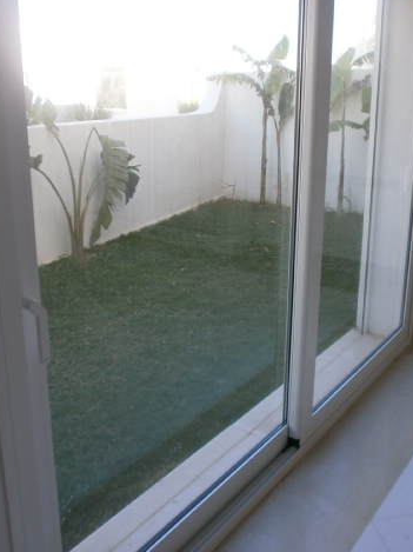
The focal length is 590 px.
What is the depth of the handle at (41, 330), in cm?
121.4
